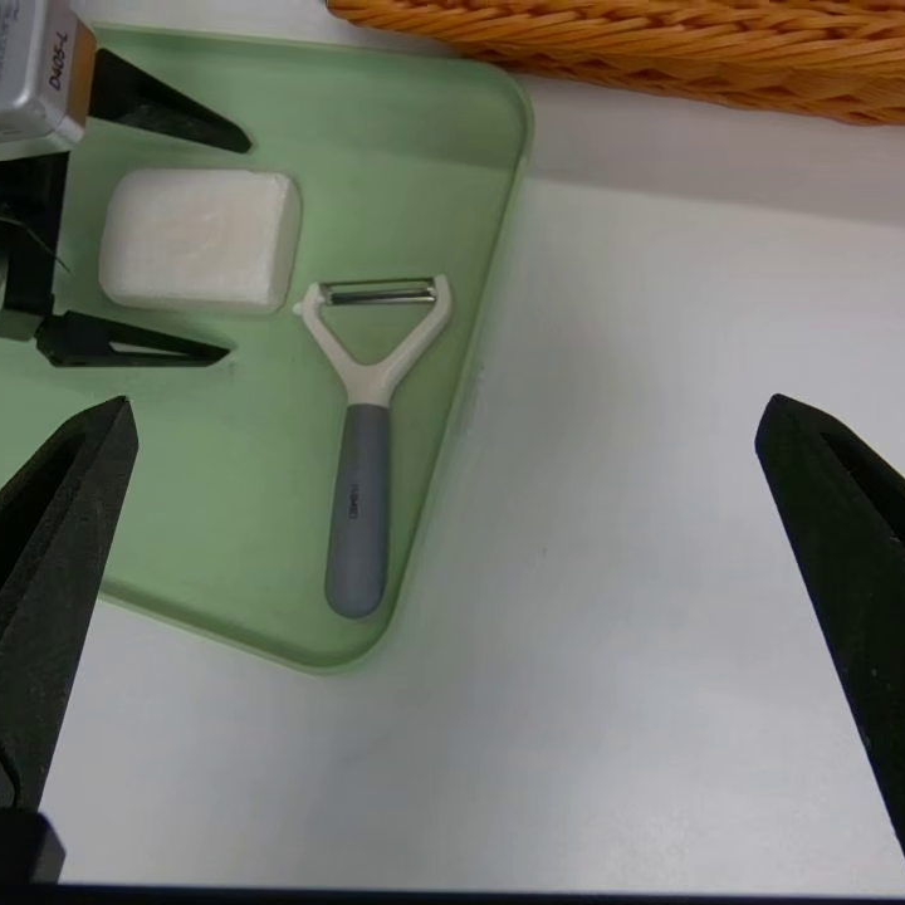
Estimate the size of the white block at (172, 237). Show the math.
Actual size ≈ 8.9 cm
Edges: (103, 235), (296, 243)
Size in pixels = √((296 − 103)² + (243 − 235)²) = 193 px
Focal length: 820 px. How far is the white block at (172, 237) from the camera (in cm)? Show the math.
Depth = focal length × actual size / size in pixels = 820 × 8.9 / 193 = 37.8 cm
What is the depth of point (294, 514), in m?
0.350
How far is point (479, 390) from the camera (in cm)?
33.9
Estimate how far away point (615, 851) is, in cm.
29.8
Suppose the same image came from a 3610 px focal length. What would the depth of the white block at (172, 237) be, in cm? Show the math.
Depth = focal length × actual size / size in pixels = 3610 × 8.9 / 193 = 166.5 cm
